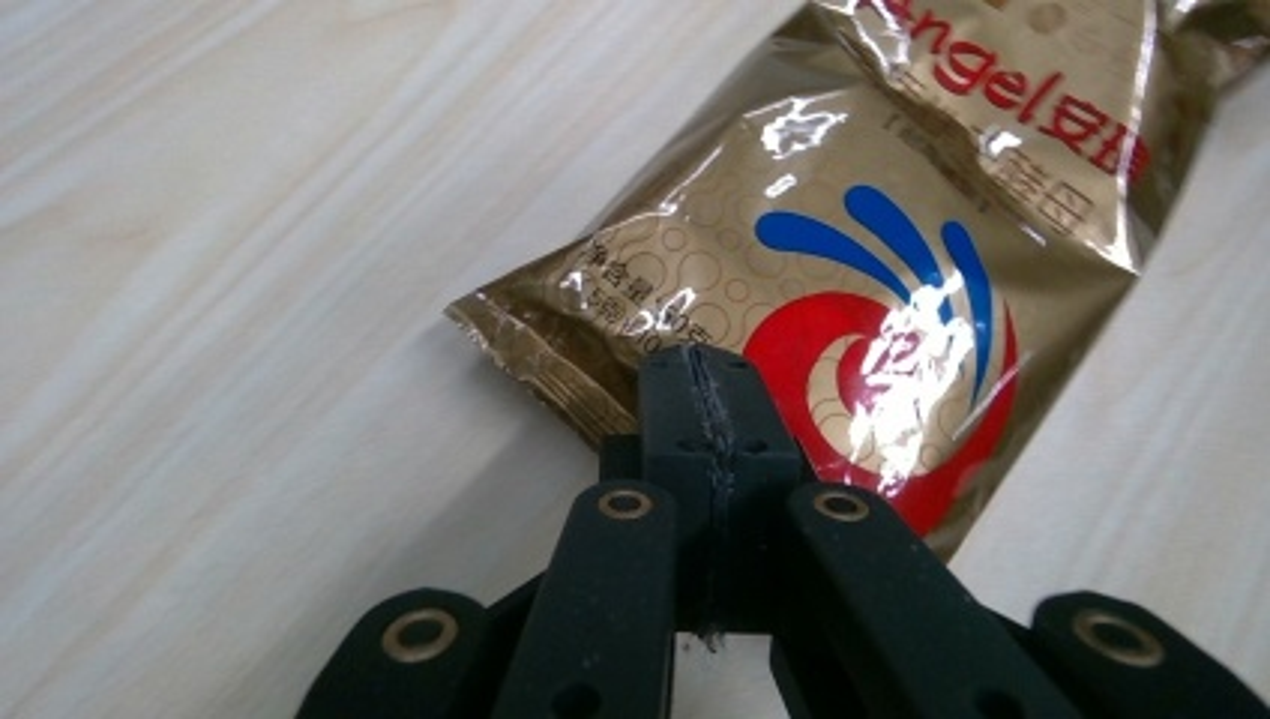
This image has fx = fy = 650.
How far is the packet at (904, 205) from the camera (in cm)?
11.2
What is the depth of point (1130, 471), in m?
0.133
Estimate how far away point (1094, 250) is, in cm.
10.9
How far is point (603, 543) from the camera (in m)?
0.065
